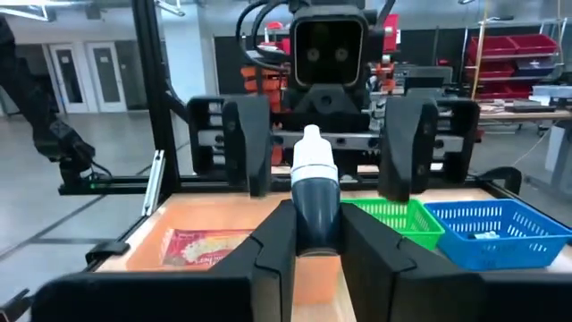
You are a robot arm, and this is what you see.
What's the camera depth reading for the surface at <394, 78>? Reply in plain English. Answer: It's 7.3ft away.
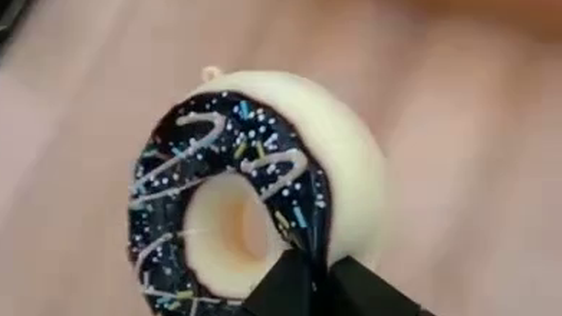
What's the camera depth reading for the surface at <262, 270>? Reply in plain English. Answer: It's 0.4ft away.
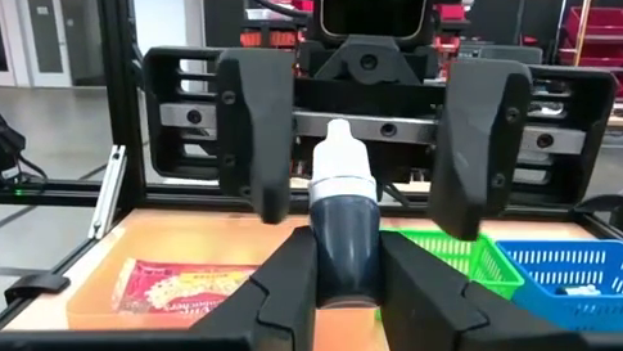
What's the camera depth reading for the surface at <231, 125>? Reply in plain English. Answer: It's 0.5ft away.
